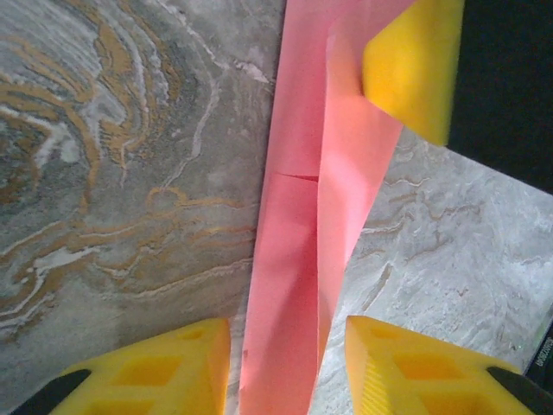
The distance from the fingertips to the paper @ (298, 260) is 0.02 metres.
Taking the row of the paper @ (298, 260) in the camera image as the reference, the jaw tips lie below it.
